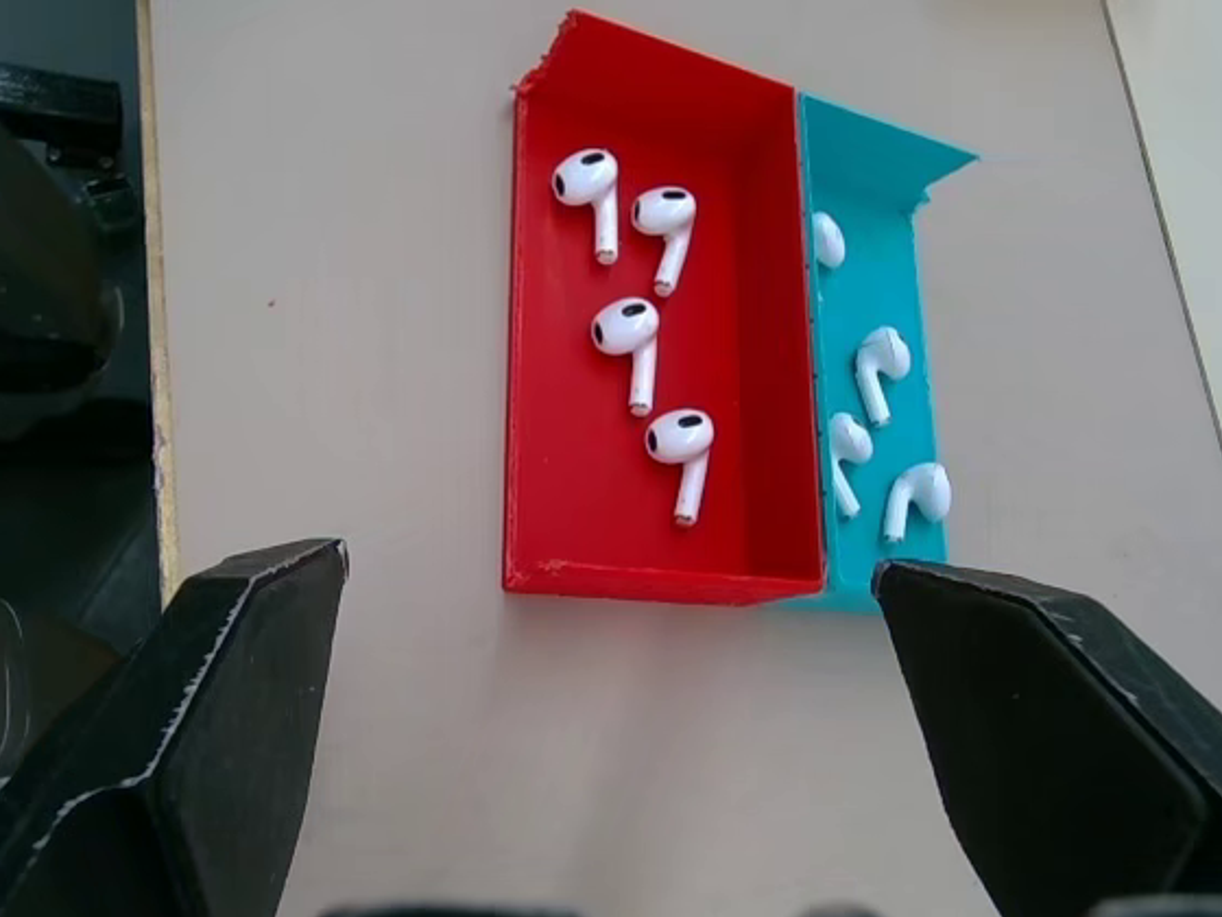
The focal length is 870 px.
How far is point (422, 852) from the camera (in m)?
0.195
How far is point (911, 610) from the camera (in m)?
0.096
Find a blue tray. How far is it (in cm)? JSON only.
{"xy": [867, 169], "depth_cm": 28.1}
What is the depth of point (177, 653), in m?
0.065
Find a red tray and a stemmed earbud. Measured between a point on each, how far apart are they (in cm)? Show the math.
Red tray: pixel (684, 118), depth ≈ 25.6 cm
Stemmed earbud: pixel (588, 175), depth ≈ 23.5 cm
Gap in the image plane ≈ 3.9 cm
Depth gap = 25.6 − 23.5 = 2.1 cm
Straight-line distance = √(gap in the image plane² + depth gap²) = √(3.9² + 2.1²) = 4.4 cm
